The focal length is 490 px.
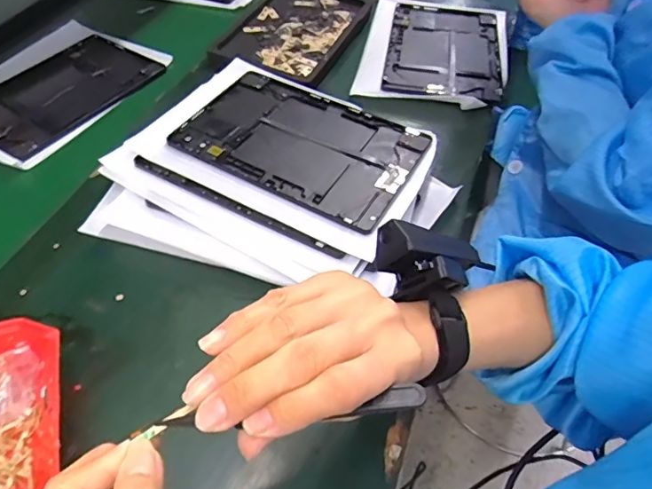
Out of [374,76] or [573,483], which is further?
[374,76]

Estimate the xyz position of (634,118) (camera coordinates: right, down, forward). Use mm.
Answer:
(297, -123, 496)

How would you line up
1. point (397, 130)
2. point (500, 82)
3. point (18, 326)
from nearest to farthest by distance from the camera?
1. point (18, 326)
2. point (397, 130)
3. point (500, 82)

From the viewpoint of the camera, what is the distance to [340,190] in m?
0.47

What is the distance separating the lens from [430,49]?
2.270ft

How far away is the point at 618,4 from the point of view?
1.891 feet

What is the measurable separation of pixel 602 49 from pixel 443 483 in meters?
0.85

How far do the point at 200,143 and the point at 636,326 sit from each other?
1.314 feet

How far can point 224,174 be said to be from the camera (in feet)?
1.56

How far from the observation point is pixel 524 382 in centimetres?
36.4

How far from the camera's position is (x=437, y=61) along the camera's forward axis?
0.69 metres

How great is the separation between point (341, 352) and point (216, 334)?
0.188 feet

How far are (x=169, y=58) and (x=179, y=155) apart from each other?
247mm

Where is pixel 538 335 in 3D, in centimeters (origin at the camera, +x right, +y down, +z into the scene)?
(14.2, 6.0, 34.5)

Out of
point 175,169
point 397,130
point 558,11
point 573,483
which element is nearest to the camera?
point 573,483

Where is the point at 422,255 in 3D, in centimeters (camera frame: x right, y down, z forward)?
(6.0, 0.6, 31.9)

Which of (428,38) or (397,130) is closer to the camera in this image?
(397,130)

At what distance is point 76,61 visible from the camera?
65.9 cm

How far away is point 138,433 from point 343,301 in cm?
10.7

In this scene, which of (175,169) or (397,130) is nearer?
(175,169)

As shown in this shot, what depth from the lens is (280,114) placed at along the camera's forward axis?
0.54 m

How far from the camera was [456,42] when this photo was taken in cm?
71.4

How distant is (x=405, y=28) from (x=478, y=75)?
148mm
